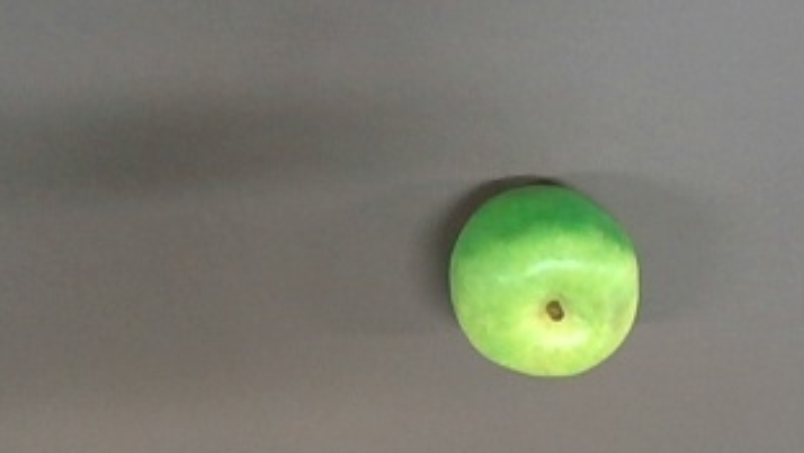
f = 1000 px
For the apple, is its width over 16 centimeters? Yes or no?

No

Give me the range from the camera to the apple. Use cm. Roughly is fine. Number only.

41

